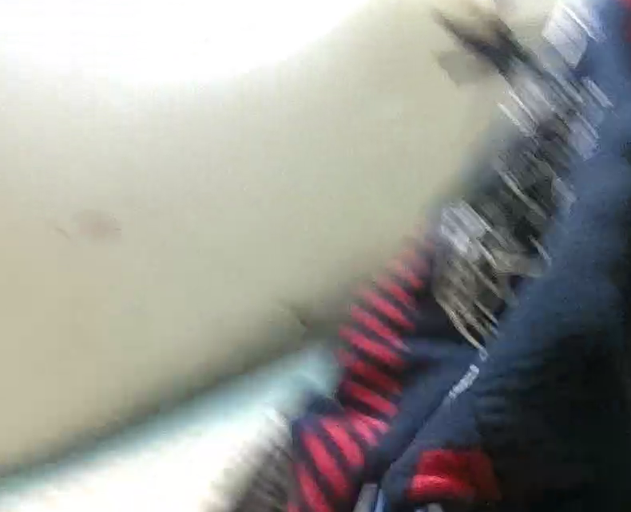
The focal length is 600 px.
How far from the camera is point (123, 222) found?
0.609m

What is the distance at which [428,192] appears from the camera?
68.8 cm

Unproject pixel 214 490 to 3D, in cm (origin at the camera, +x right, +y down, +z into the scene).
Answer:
(-8.2, 17.8, 43.1)

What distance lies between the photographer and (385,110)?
0.666 meters

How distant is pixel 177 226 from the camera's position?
624mm

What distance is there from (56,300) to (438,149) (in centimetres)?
46.1

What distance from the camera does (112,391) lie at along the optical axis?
617 millimetres

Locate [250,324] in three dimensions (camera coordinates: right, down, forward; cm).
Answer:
(-7.2, 7.4, 65.0)

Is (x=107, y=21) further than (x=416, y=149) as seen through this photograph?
No

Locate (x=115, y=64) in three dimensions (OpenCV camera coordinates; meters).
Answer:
(-0.215, -0.209, 0.589)

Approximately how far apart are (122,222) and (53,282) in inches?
3.85

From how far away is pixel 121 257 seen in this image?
61.1 cm

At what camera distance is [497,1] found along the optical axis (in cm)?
66.6

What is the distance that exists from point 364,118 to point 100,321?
363mm

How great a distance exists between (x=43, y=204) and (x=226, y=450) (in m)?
0.324

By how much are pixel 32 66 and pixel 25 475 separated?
0.450m

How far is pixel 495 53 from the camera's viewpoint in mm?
680

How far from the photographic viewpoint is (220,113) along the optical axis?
624 millimetres

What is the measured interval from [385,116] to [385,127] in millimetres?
12
